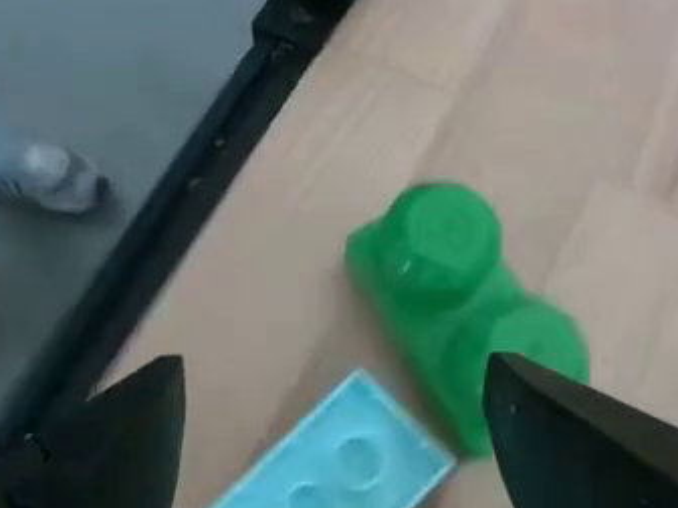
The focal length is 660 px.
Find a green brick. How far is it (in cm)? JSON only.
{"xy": [459, 305], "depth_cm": 14.5}
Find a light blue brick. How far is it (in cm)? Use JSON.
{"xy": [307, 504], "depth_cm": 14.9}
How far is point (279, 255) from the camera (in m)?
0.182
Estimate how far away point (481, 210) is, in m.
0.146
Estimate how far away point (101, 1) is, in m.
1.024
